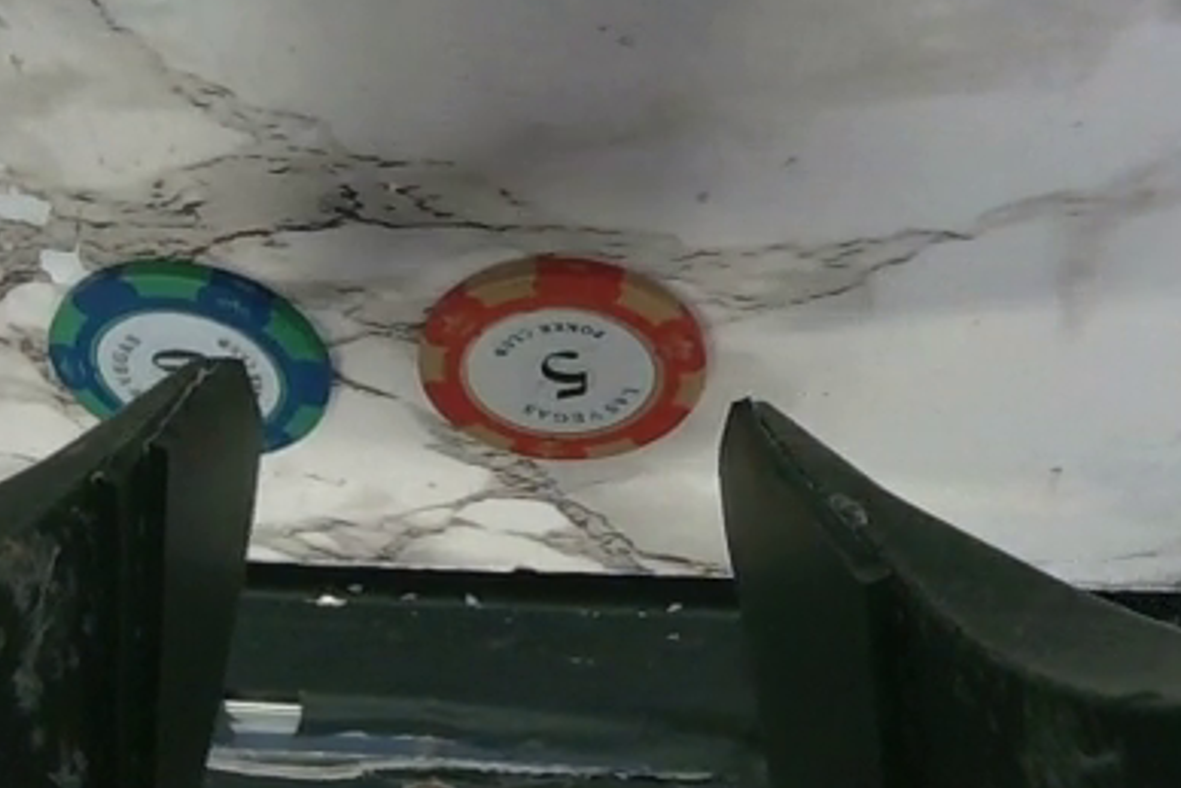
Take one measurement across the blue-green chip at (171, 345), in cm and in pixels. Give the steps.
Real size ≈ 4.0 cm
Opposite edges: (50, 320), (336, 379)
Apparent size = √((336 - 50)² + (379 - 320)²) = 292 px
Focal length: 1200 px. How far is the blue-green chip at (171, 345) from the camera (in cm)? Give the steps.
Distance = focal length · real size / apparent size = 1200 · 4.0 / 292 = 16.4 cm
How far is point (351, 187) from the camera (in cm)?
14.7
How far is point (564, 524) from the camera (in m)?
0.198
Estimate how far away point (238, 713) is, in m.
0.260
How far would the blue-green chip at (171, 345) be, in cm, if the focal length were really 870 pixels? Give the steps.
Distance = focal length · real size / apparent size = 870 · 4.0 / 292 = 11.9 cm
